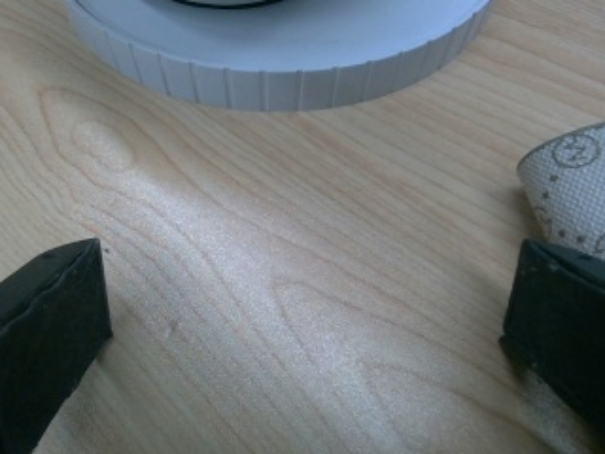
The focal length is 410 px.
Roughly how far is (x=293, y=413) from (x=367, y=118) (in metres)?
0.085

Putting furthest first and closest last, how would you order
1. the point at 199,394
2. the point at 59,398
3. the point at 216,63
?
1. the point at 216,63
2. the point at 199,394
3. the point at 59,398

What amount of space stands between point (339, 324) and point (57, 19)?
0.473ft

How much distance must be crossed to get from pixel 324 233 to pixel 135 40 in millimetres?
79

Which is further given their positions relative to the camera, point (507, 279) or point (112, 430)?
point (507, 279)

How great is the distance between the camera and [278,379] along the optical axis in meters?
0.091

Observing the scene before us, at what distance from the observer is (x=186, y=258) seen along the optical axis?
10.3cm

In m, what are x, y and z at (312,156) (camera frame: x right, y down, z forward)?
(0.003, -0.020, 0.119)

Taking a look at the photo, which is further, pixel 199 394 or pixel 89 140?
pixel 89 140

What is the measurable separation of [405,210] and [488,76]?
60 mm

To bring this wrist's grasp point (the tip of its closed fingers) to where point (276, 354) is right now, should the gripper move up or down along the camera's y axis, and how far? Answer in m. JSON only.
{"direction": "down", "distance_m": 0.023}

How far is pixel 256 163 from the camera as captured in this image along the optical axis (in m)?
0.117

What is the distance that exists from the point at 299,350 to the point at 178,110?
8.0cm

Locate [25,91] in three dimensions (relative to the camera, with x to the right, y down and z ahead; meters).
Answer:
(-0.089, -0.044, 0.125)

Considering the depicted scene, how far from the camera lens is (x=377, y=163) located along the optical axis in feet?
0.390

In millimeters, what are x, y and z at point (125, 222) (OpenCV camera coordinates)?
(-47, -1, 106)

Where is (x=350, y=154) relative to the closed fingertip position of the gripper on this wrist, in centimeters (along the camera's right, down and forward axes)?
(1.4, -2.7, 0.7)

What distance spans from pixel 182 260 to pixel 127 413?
37 mm

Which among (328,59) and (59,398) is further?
(328,59)

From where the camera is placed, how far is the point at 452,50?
13.4cm

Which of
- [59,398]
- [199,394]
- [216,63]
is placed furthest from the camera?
[216,63]

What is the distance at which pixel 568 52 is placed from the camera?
0.145 meters

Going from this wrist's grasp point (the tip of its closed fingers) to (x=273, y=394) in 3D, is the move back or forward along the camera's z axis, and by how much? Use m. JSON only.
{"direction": "back", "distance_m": 0.023}

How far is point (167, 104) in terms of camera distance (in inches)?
4.93

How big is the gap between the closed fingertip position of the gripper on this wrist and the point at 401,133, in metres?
0.047

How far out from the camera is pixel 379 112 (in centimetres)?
12.8

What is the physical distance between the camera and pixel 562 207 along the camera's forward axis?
0.316 feet
